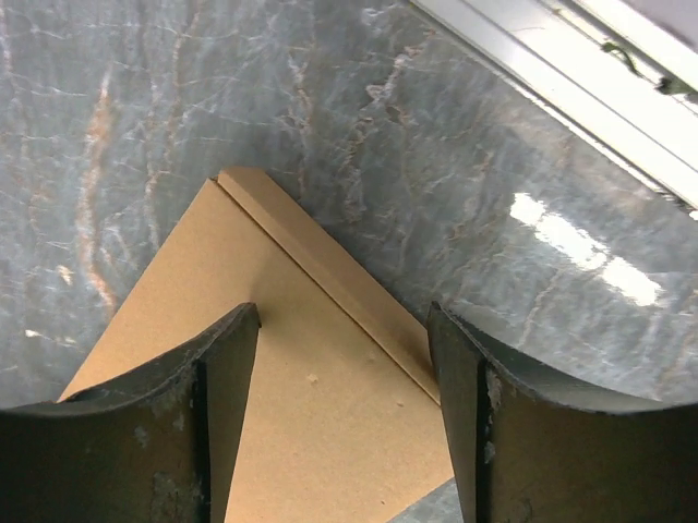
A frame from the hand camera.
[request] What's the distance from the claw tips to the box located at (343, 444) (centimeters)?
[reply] 5.5 centimeters
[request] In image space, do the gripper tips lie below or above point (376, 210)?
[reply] below
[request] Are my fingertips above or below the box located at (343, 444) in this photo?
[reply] above
